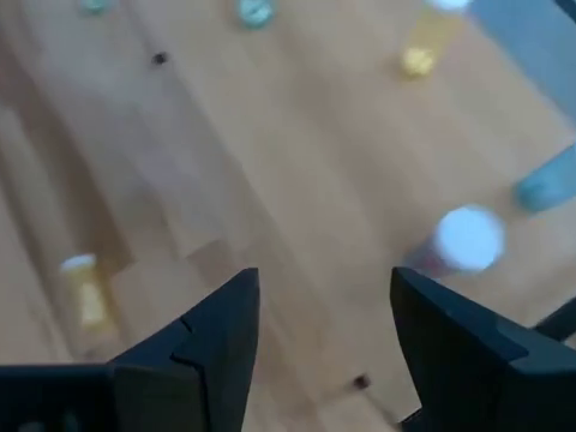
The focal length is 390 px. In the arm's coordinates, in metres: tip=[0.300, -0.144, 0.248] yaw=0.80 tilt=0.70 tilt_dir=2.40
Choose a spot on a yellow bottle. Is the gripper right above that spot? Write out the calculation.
Yellow bottle: at (437, 24)
Going straight down, the gripper lands at: (313, 331)
Gap right in the image ≈ 0.068 m
Gap up in the image ≈ 0.154 m
Image right, in the arm's axes = (cos(yaw), sin(yaw)) = (cos(0.80), sin(0.80)) = (0.697, 0.717)
Image up, in the arm's axes = (-sin(yaw), cos(yaw)) = (-0.717, 0.697)
Move = gap right × image right + gap up × image up = 0.068 × (0.697, 0.717) + 0.154 × (-0.717, 0.697) = (-0.063, 0.156) m
Target = tip + move = (0.300, -0.144) + (-0.063, 0.156) = (0.237, 0.012) m
Length of the move = √((-0.063)² + 0.156²) = 0.168 m
Lined up (within 0.02 m)? 0.168 ≥ 0.02, so no
